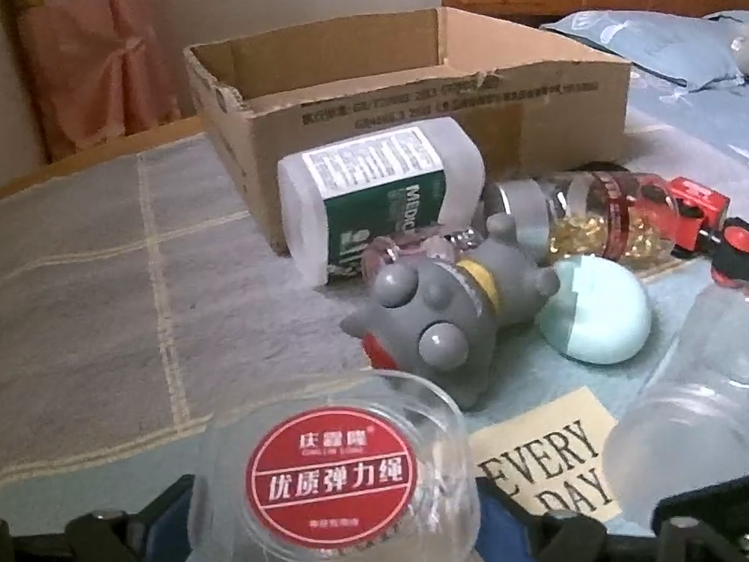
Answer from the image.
Of the grey toy bear located at column 432, row 319 and the red round label located at column 332, row 477, the one in front from the camera's view is the red round label.
Edge to edge, the red round label located at column 332, row 477 spans 4 cm.
